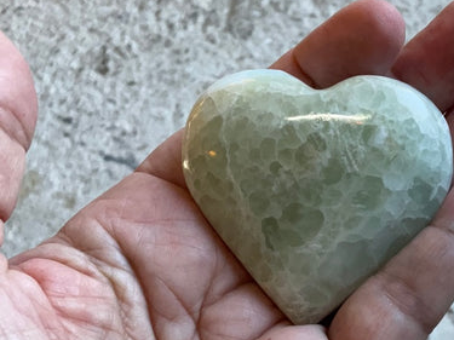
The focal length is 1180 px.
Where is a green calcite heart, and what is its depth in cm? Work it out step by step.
Position in the image: (316, 179)
Edges: (185, 174), (449, 184)
Size in the image = sqrt((449 - 185)^2 + (184 - 174)^2) = 264 px
True size ≈ 6.1 cm
Depth = focal length * true size / size in the image = 1180 * 6.1 / 264 = 27.3 cm
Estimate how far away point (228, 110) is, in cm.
27.9
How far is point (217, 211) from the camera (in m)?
0.279
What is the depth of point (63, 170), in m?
0.368
